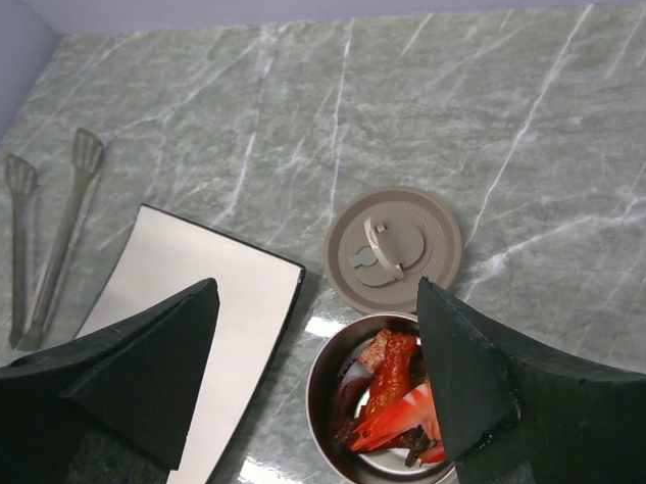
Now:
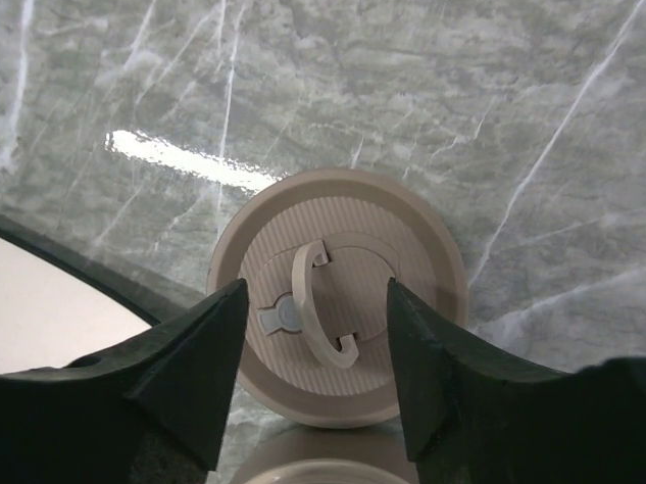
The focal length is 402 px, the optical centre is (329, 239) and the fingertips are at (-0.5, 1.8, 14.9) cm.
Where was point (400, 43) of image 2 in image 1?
[418, 136]
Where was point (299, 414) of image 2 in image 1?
[369, 309]
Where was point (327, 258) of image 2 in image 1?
[384, 228]
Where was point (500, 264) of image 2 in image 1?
[485, 230]
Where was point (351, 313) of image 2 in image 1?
[398, 253]
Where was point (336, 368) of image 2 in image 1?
[391, 281]
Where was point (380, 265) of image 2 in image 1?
[413, 230]
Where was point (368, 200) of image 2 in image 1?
[405, 200]
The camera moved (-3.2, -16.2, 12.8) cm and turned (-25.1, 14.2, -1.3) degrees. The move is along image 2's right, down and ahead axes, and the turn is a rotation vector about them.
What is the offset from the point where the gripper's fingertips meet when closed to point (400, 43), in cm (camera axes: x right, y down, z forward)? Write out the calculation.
Match in image 1: (418, 136)
Lens distortion: small
Without the rotation = (418, 136) rotated by (25.1, -14.2, 1.3) degrees = (330, -84)
Shift in y = -84 - 43 = -127 px
Pixels from centre = -84 - 239 = -323 px
Depth = (focal length * move down - pixels from centre * move ahead) / shift = (402 * (-16.2) - (-323) * 12.8) / (-127) = (-6512.4 - (-4134.4)) / (-127) = -2378 / (-127) = 18.7 cm
Right of the camera = (x - centre x) * depth / focal length = (400 - 329) * 18.7 / 402 = 3.3 cm
Down from the camera = (y - centre y) * depth / focal length = (43 - 239) * 18.7 / 402 = -9.1 cm
Offset = (right, down, depth) - fingertips = (3.3, -9.1, 18.7) - (-0.5, 1.8, 14.9) = (3.8, -10.9, 3.8) cm
Would the fingertips close on that exact spot? no
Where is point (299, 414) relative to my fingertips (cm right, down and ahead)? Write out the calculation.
Match in image 1: (369, 309)
Lens distortion: small
Without the rotation = (369, 309) rotated by (25.1, -14.2, 1.3) degrees = (267, 128)
Shift in y = 128 - 414 = -286 px
Pixels from centre = 128 - 239 = -111 px
Depth = (focal length * move down - pixels from centre * move ahead) / shift = (402 * (-16.2) - (-111) * 12.8) / (-286) = (-6512.4 - (-1420.8)) / (-286) = -5091.6 / (-286) = 17.8 cm
Right of the camera = (x - centre x) * depth / focal length = (299 - 329) * 17.8 / 402 = -1.3 cm
Down from the camera = (y - centre y) * depth / focal length = (414 - 239) * 17.8 / 402 = 7.7 cm
Offset = (right, down, depth) - fingertips = (-1.3, 7.7, 17.8) - (-0.5, 1.8, 14.9) = (-0.8, 5.9, 2.9) cm
Would the fingertips close on that exact spot? no
